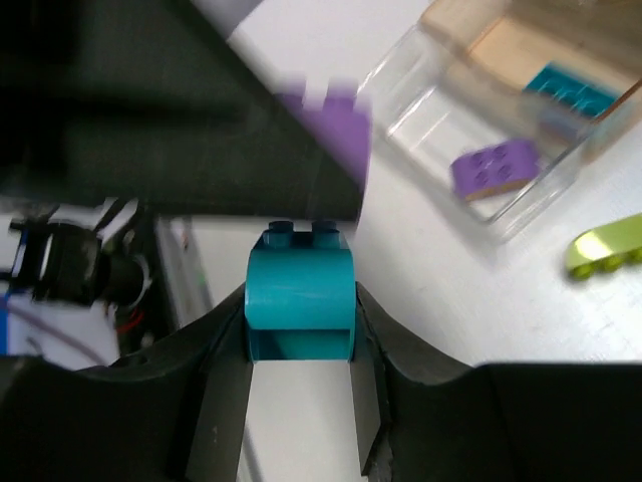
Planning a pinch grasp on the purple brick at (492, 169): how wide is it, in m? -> roughly 0.036 meters
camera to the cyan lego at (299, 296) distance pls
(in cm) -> roughly 11.1 centimeters
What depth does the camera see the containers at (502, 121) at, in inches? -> roughly 12.4 inches
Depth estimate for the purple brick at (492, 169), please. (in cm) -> roughly 28.9 centimeters
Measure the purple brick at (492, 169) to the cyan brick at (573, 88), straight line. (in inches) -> roughly 3.0 inches
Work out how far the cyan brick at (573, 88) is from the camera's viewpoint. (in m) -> roughly 0.273 meters
